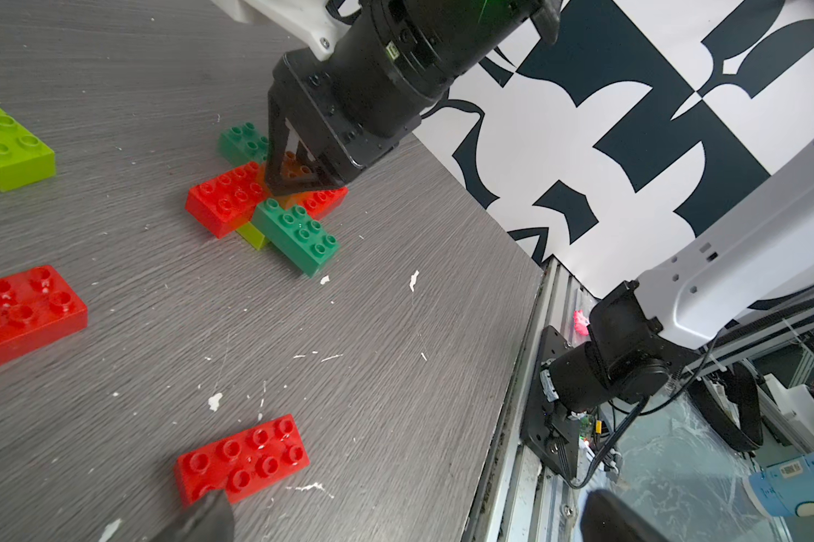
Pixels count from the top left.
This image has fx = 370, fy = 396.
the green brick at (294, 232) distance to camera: 29.3 centimeters.
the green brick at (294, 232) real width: 3.6 centimeters.
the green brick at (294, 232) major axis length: 6.6 centimeters.
